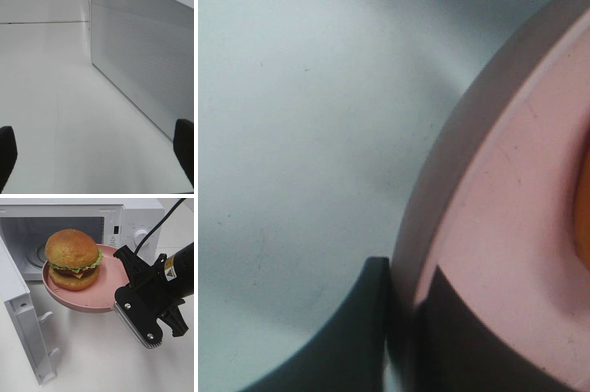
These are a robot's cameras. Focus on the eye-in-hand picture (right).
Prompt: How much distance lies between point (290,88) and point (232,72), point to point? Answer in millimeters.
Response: 32

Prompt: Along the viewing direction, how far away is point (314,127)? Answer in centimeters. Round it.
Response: 25

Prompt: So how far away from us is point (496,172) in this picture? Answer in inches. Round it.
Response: 4

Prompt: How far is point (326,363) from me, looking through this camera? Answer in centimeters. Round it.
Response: 7

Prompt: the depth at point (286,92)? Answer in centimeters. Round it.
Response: 23

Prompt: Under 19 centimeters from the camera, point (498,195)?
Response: yes

